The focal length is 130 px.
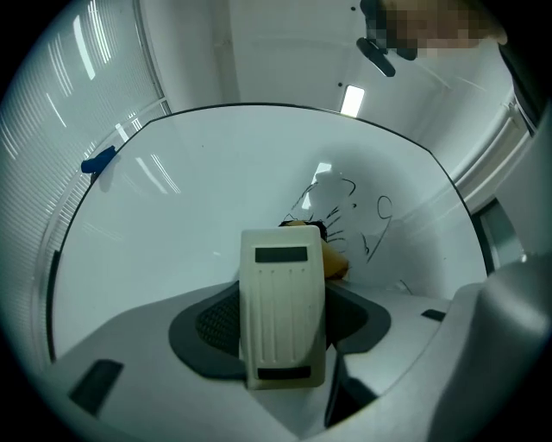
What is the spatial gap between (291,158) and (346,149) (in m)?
0.129

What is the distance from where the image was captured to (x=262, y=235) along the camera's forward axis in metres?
0.082

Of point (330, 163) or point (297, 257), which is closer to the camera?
point (297, 257)

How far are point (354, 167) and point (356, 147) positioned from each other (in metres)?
0.086

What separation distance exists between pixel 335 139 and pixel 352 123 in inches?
6.73

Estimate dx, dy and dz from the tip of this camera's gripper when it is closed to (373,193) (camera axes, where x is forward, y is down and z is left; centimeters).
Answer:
(6.7, -9.3, -14.5)

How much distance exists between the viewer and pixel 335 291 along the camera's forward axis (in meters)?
0.065

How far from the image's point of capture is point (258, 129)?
25.1 centimetres

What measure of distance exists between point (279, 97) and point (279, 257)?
1.803m

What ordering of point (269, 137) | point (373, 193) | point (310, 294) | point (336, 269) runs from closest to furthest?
point (310, 294), point (336, 269), point (373, 193), point (269, 137)

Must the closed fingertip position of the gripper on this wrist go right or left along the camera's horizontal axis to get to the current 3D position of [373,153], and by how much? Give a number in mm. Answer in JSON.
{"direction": "right", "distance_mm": 212}

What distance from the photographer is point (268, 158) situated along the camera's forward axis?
199mm

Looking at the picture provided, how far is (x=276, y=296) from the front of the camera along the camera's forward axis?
6.9cm

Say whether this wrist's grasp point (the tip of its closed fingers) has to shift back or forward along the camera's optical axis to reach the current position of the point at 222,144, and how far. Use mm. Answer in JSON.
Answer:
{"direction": "forward", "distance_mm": 108}

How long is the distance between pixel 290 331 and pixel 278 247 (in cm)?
5.1

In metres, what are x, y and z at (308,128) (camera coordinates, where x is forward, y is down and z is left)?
(0.266, -0.213, -0.073)

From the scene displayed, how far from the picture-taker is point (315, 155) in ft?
0.688

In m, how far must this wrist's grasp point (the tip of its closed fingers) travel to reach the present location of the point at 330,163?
0.192

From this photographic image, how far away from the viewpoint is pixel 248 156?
20.0cm

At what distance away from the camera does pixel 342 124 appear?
302 millimetres

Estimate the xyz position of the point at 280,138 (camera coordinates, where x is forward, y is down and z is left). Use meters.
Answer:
(0.233, -0.158, -0.006)

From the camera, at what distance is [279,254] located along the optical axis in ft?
0.252

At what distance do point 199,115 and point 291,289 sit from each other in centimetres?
51.4

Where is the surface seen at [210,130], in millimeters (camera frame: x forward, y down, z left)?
(251, -206, 158)

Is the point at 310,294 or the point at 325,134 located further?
the point at 325,134

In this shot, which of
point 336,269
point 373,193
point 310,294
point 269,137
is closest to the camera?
point 310,294
